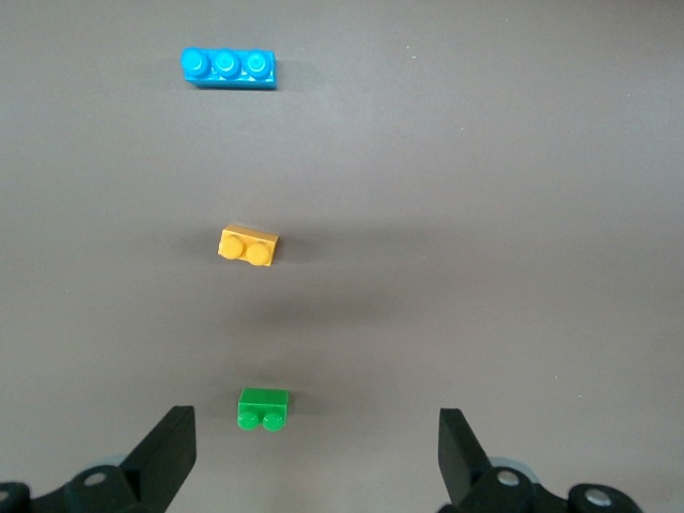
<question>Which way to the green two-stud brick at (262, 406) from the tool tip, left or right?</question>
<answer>Left, that's it.</answer>
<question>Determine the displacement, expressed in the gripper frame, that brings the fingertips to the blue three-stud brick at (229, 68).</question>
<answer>Shift 112 millimetres left, 240 millimetres up and 291 millimetres forward.</answer>
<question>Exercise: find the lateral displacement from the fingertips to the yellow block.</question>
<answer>From here, 96 millimetres left.</answer>
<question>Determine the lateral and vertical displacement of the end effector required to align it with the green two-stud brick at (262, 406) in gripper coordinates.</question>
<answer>The in-plane displacement from the gripper axis to the green two-stud brick at (262, 406) amounts to 98 millimetres left and 159 millimetres down.</answer>
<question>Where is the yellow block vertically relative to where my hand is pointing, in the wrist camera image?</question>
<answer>Approximately 52 millimetres up.</answer>
